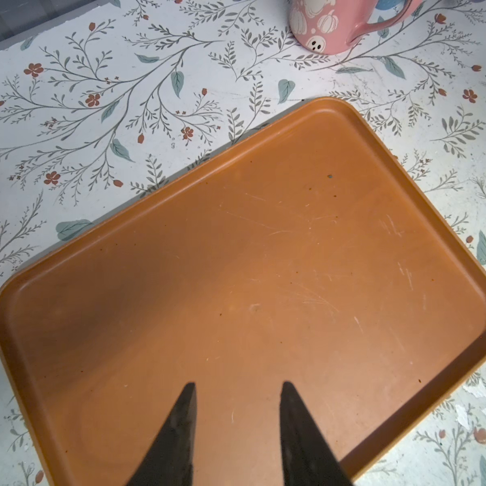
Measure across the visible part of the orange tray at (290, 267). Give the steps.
True size ≈ 38.3 cm
Edges: (41, 457), (446, 223)
Apparent size = √((446 − 41)² + (457 − 223)²) = 468 px
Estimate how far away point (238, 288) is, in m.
0.24
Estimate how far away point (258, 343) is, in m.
0.23
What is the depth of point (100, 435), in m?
0.21
